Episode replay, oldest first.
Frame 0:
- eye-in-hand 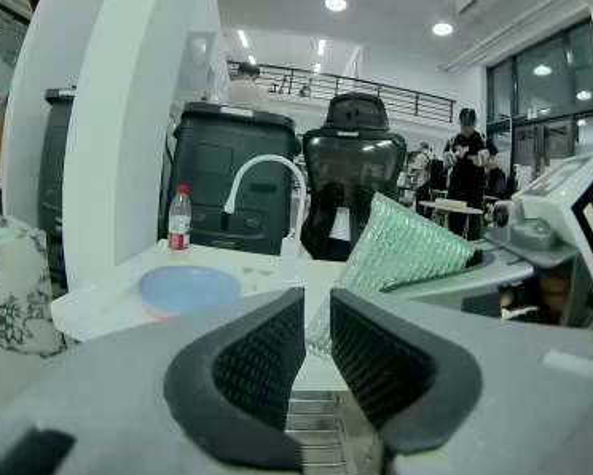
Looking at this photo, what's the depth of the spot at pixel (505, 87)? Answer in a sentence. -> The camera is separated from the spot at pixel (505, 87) by 379 centimetres.
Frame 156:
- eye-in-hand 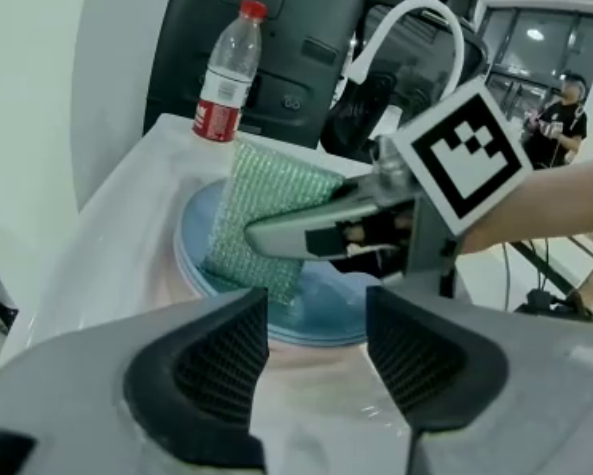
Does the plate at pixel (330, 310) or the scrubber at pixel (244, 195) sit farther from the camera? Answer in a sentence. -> Between the plate at pixel (330, 310) and the scrubber at pixel (244, 195), the greater distance from the camera belongs to the plate.
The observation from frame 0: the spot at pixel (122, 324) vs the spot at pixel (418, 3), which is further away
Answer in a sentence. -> Between the spot at pixel (122, 324) and the spot at pixel (418, 3), the one lying at greater depth is the spot at pixel (418, 3).
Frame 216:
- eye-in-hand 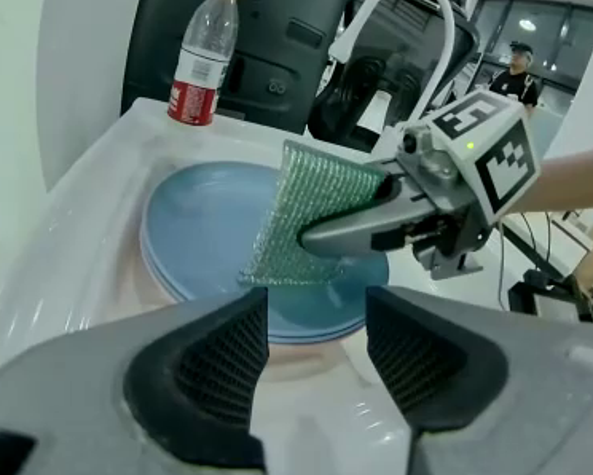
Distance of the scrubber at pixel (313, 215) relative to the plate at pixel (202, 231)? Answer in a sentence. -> Measured in 3D, the distance from the plate at pixel (202, 231) to the scrubber at pixel (313, 215) is 12 centimetres.
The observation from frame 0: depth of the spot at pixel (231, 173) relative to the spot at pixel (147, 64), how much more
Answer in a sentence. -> The spot at pixel (231, 173) is more remote from the camera than the spot at pixel (147, 64) by 46 centimetres.
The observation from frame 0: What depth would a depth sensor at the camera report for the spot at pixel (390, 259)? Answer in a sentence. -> The distance between the lens and the spot at pixel (390, 259) is 16 centimetres.
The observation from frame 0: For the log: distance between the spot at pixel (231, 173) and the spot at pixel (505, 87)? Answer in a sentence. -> Taking depth into account, the spot at pixel (231, 173) and the spot at pixel (505, 87) are 684 centimetres apart.
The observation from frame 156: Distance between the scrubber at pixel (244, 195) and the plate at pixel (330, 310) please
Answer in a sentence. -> The 3D distance between the scrubber at pixel (244, 195) and the plate at pixel (330, 310) comes to 13 centimetres.
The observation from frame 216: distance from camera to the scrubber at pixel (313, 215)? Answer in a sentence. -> The range from the camera to the scrubber at pixel (313, 215) is 19 centimetres.
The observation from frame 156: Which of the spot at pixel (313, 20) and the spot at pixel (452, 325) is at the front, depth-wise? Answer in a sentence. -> Comparing how far the spot at pixel (313, 20) and the spot at pixel (452, 325) are from the camera, the nearer is the spot at pixel (452, 325).
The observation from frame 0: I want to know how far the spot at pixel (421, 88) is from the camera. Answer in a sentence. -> The estimated depth of the spot at pixel (421, 88) from the camera is 520 centimetres.
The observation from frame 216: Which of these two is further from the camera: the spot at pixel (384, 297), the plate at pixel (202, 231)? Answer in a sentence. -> For the spot at pixel (384, 297) versus the plate at pixel (202, 231), the deeper object is the plate at pixel (202, 231).
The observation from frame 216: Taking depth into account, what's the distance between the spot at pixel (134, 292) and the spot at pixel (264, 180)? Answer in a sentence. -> Taking depth into account, the spot at pixel (134, 292) and the spot at pixel (264, 180) are 21 centimetres apart.
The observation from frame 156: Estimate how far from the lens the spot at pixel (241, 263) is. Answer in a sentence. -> The z-distance from the camera to the spot at pixel (241, 263) is 20 centimetres.
